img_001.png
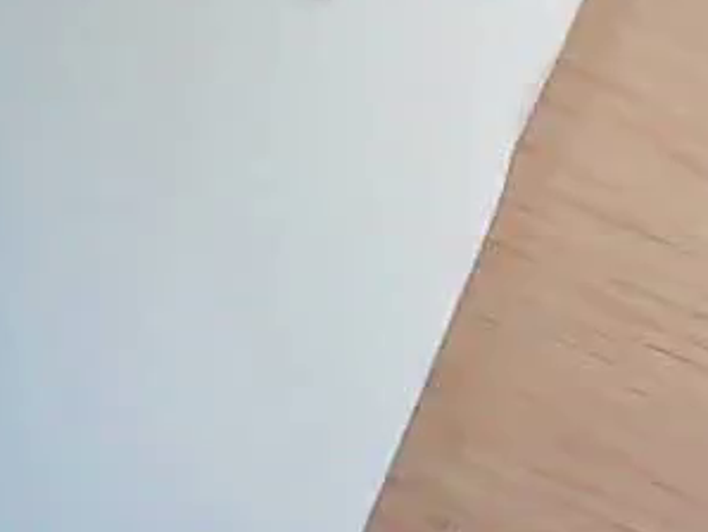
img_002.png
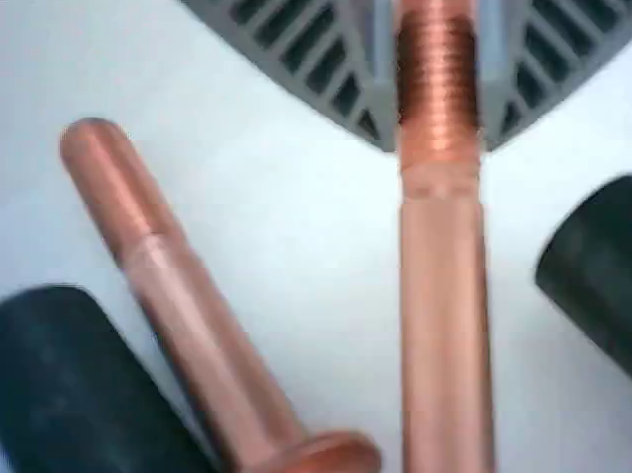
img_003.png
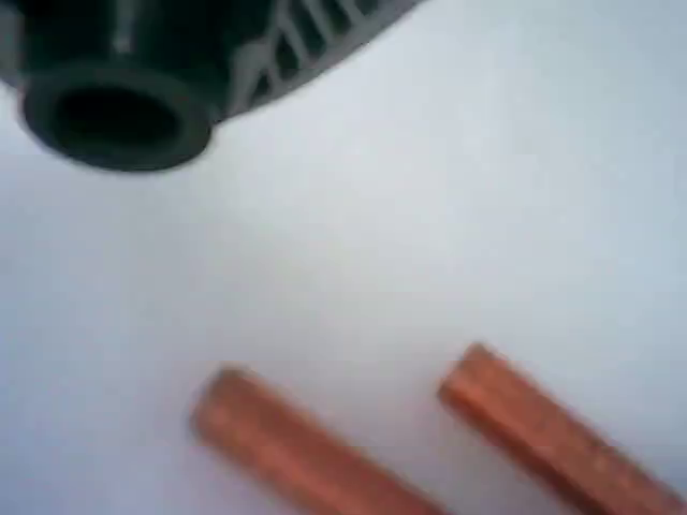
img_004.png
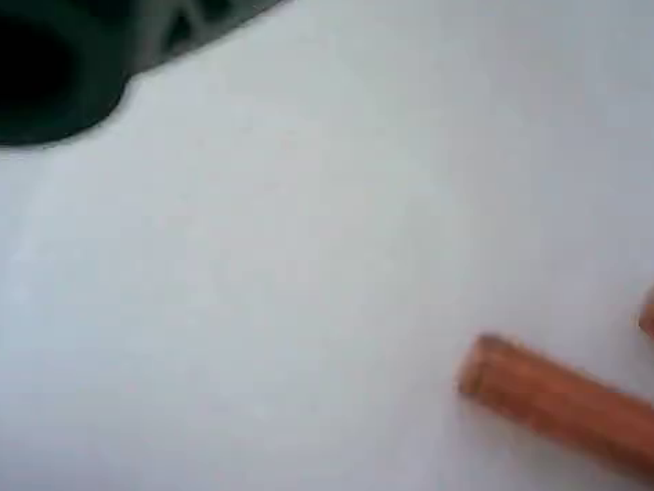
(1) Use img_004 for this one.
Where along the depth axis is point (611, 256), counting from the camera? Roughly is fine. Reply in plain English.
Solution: The camera sees point (611, 256) at a depth of 18 cm.
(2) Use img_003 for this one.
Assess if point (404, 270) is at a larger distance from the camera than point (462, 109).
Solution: Yep
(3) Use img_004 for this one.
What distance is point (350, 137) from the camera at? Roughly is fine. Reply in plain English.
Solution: The distance between the lens and point (350, 137) is 17 cm.
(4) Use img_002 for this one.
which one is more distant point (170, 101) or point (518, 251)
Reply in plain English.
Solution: Between point (170, 101) and point (518, 251), the more distant from the lens is point (518, 251).
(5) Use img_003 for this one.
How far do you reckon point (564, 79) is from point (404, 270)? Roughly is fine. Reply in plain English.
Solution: distance from point (564, 79) to point (404, 270) is roughly 7 cm
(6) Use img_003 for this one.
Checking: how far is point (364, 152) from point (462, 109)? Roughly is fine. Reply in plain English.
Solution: The segment joining point (364, 152) and point (462, 109) has a length of 3 cm.
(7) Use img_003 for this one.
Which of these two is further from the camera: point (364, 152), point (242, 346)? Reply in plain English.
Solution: Depth comparison of point (364, 152) and point (242, 346): the farther is point (242, 346).
